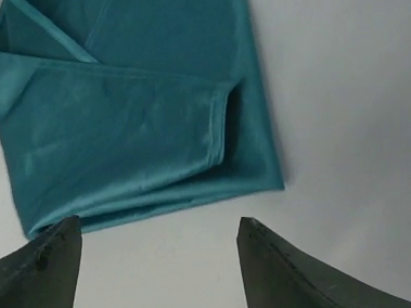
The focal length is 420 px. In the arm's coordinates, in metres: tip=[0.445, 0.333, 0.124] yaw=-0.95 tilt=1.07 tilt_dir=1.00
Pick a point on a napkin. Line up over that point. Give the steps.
Napkin: at (125, 107)
Where the gripper would land: (271, 211)
Offset right in the picture ≈ -0.097 m
Offset up in the picture ≈ 0.069 m
Picture right, in the arm's axes = (cos(yaw), sin(yaw)) = (cos(-0.95), sin(-0.95)) = (0.582, -0.813)
Picture up, in the arm's axes = (-sin(yaw), cos(yaw)) = (0.813, 0.582)
Move = offset right * picture right + offset up * picture up = -0.097 * (0.582, -0.813) + 0.069 * (0.813, 0.582) = (0.000, 0.119) m
Goal = tip + move = (0.445, 0.333) + (0.000, 0.119) = (0.445, 0.452) m
Length of the move = sqrt(0.000^2 + 0.119^2) = 0.119 m
Lined up before the move (within 0.02 m)? 0.119 >= 0.02, so no
